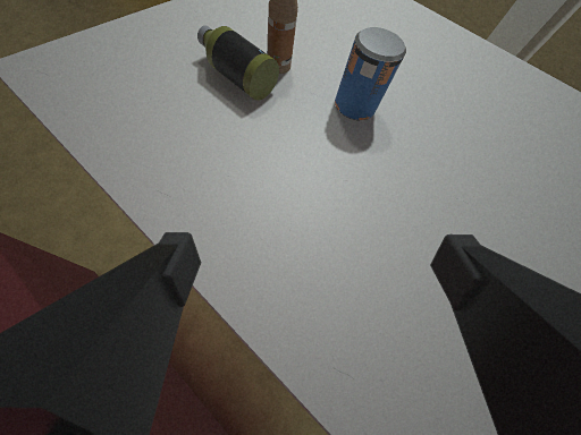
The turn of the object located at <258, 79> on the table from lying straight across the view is 43°.
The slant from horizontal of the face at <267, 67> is 89°.
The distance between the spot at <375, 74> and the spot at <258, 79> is 0.172 meters.
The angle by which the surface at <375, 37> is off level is 0°.
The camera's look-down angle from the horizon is 63°.
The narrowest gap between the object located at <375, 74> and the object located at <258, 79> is 0.102 meters.
